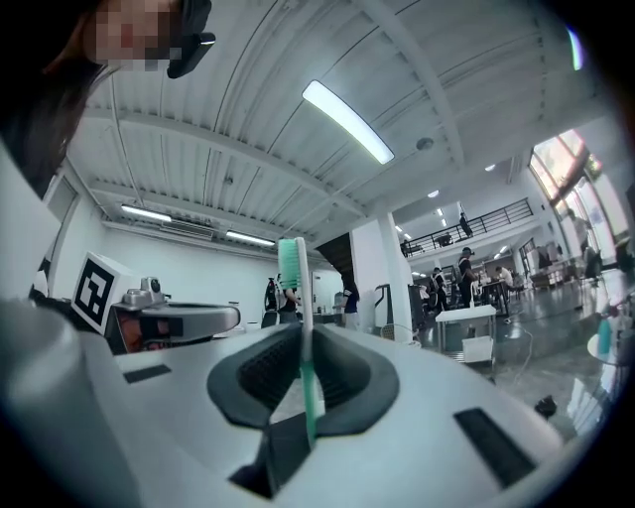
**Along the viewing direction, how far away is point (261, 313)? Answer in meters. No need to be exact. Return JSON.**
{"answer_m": 4.1}

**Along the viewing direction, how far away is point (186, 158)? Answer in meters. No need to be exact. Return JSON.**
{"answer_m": 1.5}

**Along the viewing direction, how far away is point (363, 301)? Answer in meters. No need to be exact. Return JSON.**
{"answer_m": 2.7}

